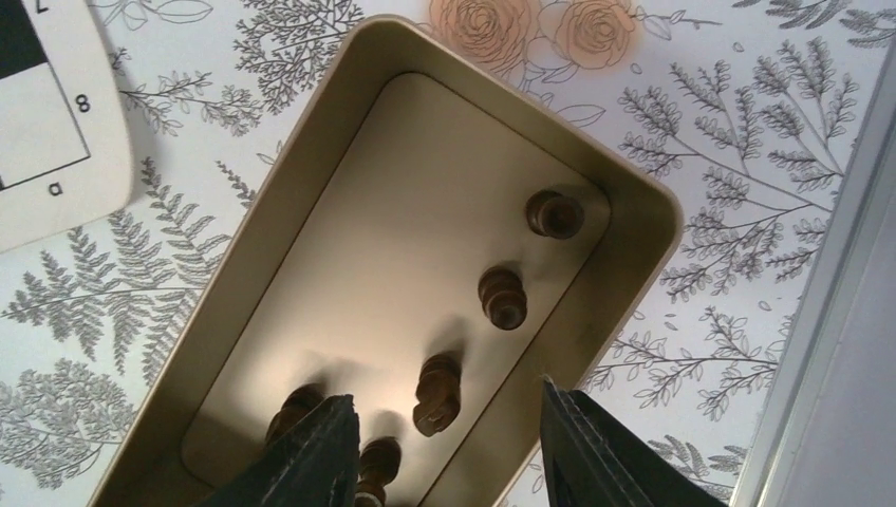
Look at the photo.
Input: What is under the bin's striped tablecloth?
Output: The surface under the bin isn't striped; it has a floral and leafy pattern.
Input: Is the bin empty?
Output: No, it holds chess pieces.
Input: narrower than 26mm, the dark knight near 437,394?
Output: yes
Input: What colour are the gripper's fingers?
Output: The gripper's fingers are black.
